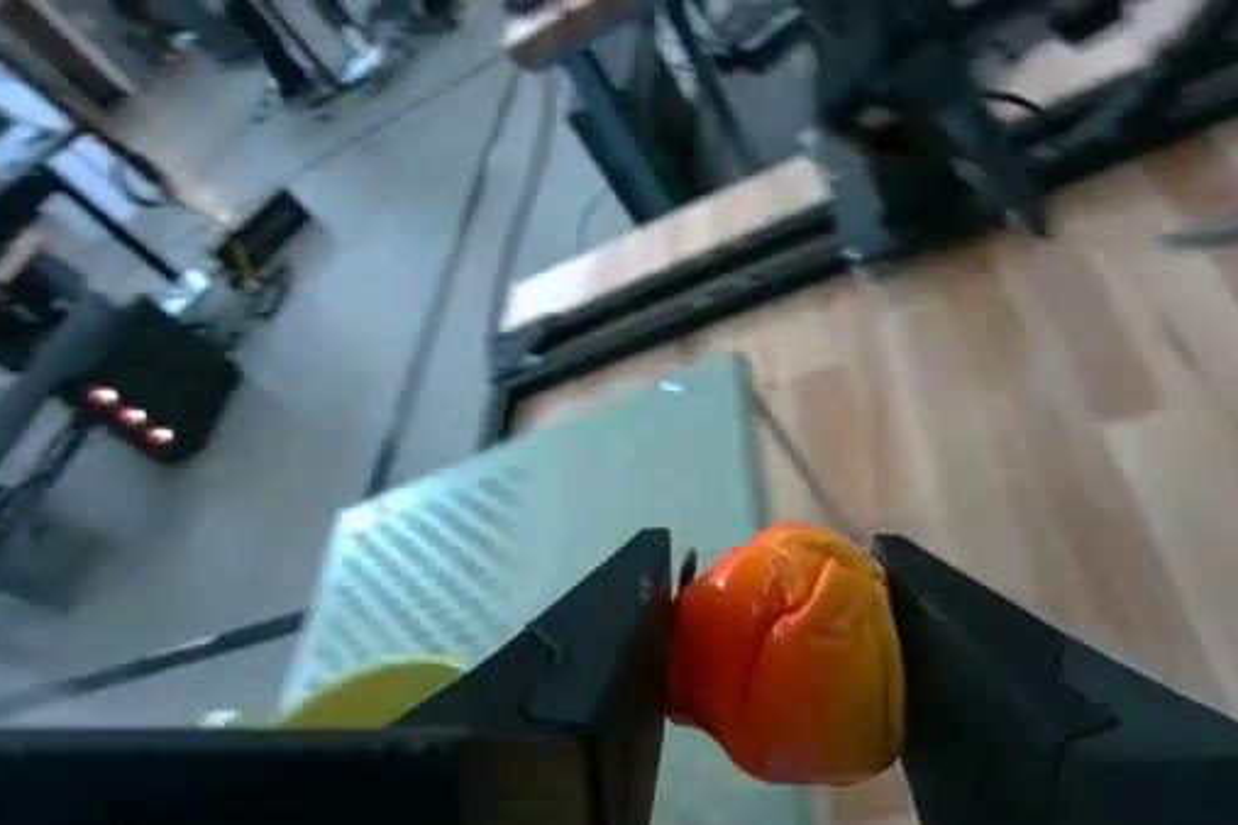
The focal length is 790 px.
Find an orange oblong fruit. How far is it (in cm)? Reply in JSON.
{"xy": [787, 667], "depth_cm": 8.7}
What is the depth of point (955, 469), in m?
0.442
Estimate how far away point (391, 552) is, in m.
0.374
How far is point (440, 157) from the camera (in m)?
4.250
